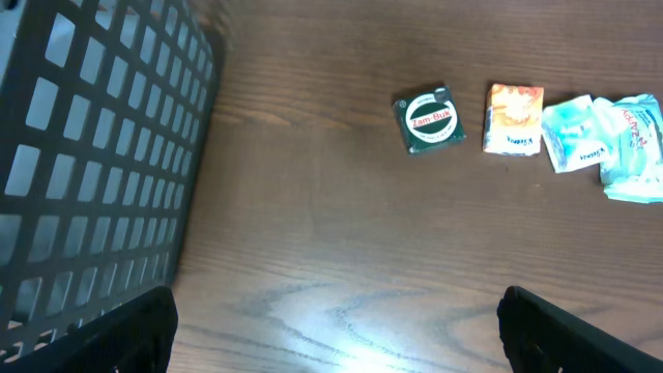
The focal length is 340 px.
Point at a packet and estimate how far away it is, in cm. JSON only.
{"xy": [576, 134], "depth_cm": 35.1}
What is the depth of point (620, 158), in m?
0.345
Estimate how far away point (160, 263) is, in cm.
33.7
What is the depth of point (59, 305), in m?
0.205
